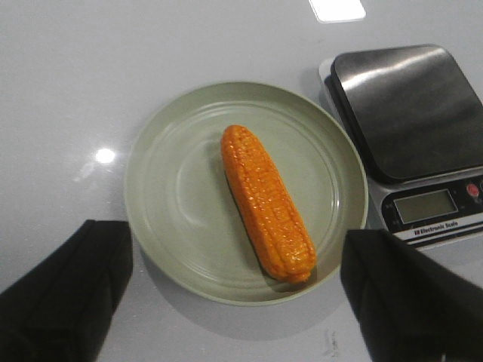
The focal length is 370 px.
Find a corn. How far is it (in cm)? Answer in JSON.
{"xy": [282, 244], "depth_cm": 25.9}
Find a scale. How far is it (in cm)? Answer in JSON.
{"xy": [408, 107], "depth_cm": 34.5}
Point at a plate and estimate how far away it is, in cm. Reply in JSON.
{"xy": [185, 220], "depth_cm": 29.9}
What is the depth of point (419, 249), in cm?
29.9
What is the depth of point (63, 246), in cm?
9.4
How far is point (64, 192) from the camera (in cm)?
30.5
